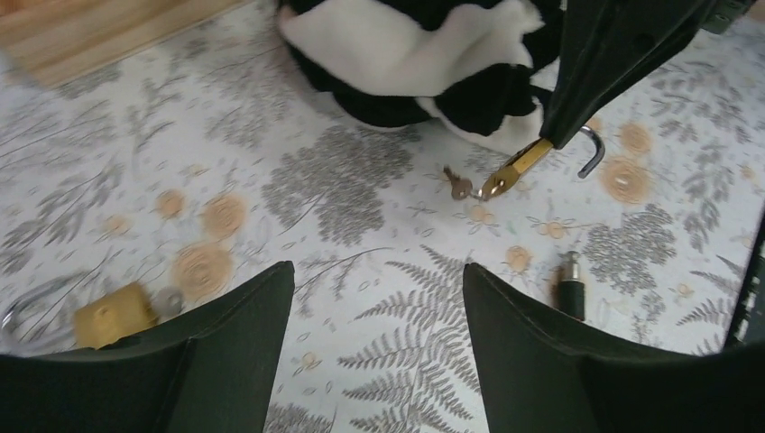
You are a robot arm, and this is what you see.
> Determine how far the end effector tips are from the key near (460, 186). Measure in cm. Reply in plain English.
The distance from the fingertips to the key near (460, 186) is 16.3 centimeters.
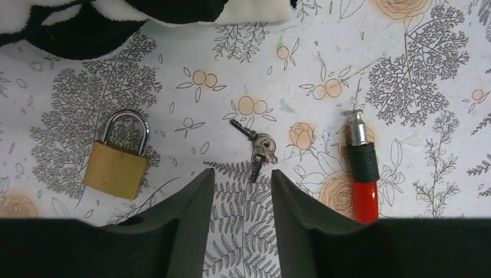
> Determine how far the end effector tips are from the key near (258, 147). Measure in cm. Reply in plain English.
The distance from the fingertips to the key near (258, 147) is 3.1 centimeters.
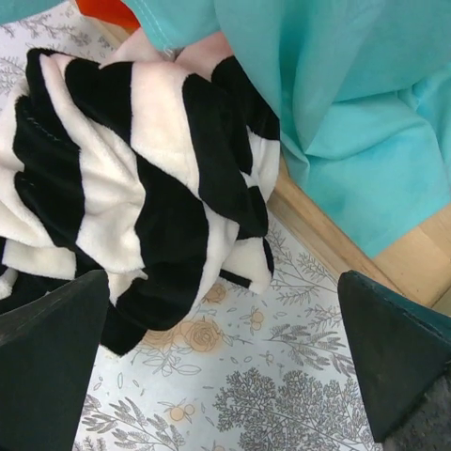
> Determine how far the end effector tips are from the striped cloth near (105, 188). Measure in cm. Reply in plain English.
The distance from the fingertips to the striped cloth is 19.2 centimeters.
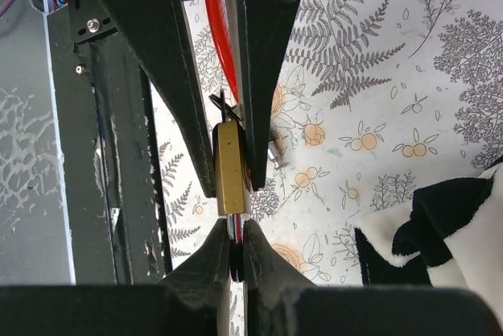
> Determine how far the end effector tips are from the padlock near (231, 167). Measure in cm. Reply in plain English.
The distance from the fingertips to the padlock near (231, 167) is 4.1 centimeters.
